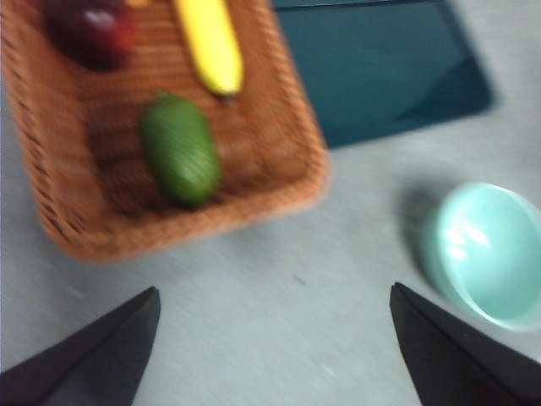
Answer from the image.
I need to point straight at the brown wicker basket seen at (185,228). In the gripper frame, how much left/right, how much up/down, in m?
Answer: Move 0.060m to the left and 0.032m down.
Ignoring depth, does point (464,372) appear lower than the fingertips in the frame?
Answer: Yes.
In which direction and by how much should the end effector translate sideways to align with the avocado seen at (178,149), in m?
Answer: Estimate: 0.068m to the left.
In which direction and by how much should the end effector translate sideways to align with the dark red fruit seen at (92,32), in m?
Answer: Estimate: 0.128m to the left.
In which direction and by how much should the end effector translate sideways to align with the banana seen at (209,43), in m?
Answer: Estimate: 0.055m to the left.
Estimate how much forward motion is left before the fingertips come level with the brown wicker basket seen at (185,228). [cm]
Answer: The brown wicker basket seen at (185,228): 12.3cm.
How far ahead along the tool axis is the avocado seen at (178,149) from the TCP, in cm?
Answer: That'd be 15.4cm.
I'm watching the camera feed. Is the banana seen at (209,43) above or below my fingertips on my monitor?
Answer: The banana seen at (209,43) appears above the fingertips in the 2D image.
